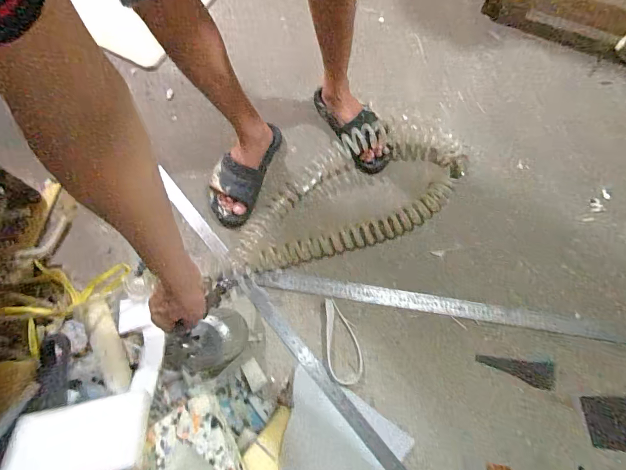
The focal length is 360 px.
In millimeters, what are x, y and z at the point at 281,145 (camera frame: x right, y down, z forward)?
(-79, -223, 899)

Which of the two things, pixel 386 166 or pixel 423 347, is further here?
pixel 386 166

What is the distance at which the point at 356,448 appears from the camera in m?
0.694

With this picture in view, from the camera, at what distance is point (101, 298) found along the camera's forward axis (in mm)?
727

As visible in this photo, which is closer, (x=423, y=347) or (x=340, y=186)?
(x=423, y=347)

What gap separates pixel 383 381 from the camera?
0.746m

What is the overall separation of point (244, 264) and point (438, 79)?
2.410ft

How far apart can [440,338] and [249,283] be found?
0.430 meters

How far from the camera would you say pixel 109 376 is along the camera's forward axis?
67.0 cm

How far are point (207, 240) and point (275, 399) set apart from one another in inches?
14.19

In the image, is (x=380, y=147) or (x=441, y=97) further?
(x=441, y=97)

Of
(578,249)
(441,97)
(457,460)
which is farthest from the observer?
(441,97)

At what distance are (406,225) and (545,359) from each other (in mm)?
405

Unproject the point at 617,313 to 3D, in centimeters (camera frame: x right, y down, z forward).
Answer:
(66.9, 17.3, 79.0)

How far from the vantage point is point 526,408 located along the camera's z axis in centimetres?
74.6

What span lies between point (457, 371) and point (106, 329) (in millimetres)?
719

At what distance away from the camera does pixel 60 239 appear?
81.2 cm

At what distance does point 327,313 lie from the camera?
2.516 feet

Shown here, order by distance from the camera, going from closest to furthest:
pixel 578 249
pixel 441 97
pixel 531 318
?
pixel 531 318, pixel 578 249, pixel 441 97

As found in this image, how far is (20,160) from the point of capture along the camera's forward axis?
2.715ft

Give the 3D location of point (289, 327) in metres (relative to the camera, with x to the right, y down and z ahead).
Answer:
(-0.051, 0.198, 0.767)

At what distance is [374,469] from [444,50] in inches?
41.65

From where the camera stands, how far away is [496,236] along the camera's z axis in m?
0.847
